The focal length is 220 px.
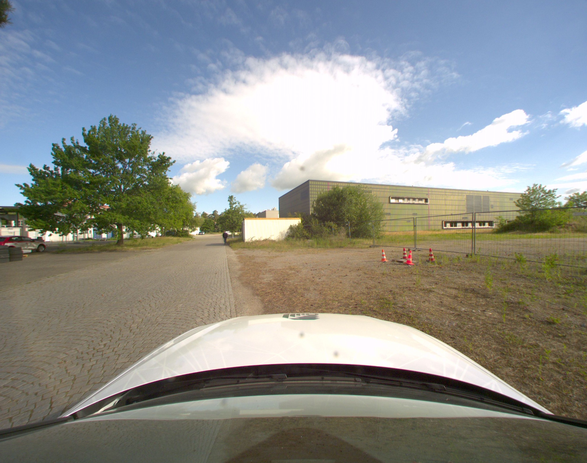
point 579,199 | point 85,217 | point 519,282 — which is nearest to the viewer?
point 519,282

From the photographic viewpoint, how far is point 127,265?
410 inches

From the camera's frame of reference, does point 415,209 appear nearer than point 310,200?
No

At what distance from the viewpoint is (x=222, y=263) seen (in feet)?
33.6

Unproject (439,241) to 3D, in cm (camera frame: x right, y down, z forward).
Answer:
(1303, 99, 2025)

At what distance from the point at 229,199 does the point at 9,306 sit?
243 ft

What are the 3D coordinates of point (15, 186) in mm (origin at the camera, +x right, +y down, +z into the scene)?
(-18649, -2873, 14533)

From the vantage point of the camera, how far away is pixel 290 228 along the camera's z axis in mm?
23894

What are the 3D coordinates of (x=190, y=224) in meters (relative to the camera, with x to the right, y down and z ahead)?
(-22.72, -1.12, 46.60)

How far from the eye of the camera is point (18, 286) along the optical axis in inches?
260

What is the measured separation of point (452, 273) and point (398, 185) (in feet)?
146

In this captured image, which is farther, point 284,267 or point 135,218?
point 135,218

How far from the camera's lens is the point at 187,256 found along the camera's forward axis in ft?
46.0

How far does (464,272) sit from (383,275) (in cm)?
249

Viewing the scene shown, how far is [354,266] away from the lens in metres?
8.66

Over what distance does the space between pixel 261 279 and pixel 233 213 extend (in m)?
73.8

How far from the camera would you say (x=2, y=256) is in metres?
12.2

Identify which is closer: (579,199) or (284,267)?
(284,267)

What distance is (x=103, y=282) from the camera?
6928mm

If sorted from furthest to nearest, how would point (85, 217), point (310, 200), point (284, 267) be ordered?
point (310, 200)
point (85, 217)
point (284, 267)

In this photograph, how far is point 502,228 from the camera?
3896 cm

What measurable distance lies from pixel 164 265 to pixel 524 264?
14366 millimetres

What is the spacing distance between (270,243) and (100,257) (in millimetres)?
11726
